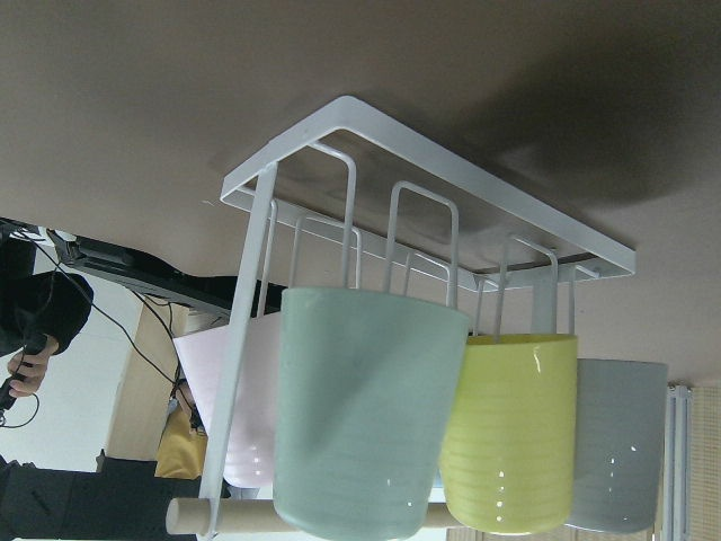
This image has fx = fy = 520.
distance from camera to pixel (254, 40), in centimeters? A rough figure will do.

18 cm

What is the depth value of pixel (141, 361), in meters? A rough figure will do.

1.08 m

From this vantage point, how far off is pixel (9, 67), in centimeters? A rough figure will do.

22 cm

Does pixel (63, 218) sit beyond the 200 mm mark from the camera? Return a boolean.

true

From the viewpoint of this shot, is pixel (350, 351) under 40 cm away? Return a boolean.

true

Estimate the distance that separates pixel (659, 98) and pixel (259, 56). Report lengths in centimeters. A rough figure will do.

14 cm

